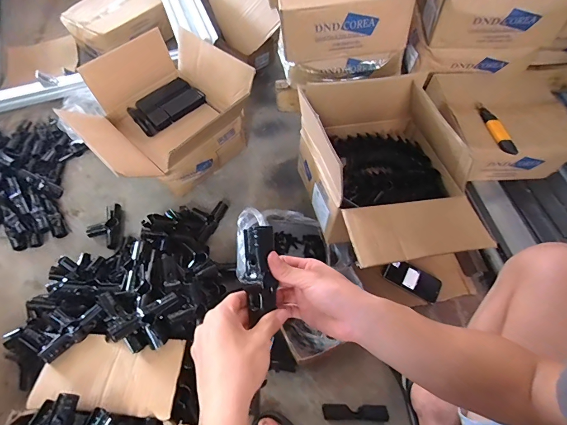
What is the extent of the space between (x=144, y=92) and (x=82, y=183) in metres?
0.349

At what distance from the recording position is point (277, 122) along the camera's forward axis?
117.8 centimetres

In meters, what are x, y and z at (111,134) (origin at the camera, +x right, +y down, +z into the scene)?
(-0.455, -0.205, 0.891)

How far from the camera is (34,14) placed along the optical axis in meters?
1.507

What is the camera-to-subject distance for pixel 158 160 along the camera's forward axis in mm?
961

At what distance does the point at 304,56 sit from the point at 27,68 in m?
1.205

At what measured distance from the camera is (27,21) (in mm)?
1484

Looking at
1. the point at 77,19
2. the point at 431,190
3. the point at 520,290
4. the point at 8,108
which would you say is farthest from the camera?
the point at 77,19

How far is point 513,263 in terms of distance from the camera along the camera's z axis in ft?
1.573

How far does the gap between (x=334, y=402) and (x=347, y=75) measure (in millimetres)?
832

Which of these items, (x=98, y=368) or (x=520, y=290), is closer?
(x=520, y=290)

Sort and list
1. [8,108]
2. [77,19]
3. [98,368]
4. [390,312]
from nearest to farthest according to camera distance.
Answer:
[390,312], [98,368], [8,108], [77,19]

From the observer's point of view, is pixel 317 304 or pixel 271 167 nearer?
pixel 317 304

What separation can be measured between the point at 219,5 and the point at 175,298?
1.195 meters

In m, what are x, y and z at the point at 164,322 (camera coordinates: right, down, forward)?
(-0.235, 0.218, 0.666)

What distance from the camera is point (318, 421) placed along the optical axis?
0.704 metres

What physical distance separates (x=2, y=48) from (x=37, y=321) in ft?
4.169

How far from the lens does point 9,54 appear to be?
1.390 m

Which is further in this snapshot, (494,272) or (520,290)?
(494,272)

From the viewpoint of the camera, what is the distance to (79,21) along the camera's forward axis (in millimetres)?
1307

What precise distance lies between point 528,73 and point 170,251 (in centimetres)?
114.2

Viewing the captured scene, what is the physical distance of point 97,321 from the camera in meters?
0.695

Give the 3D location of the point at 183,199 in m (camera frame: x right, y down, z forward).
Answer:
(-0.298, -0.038, 0.999)
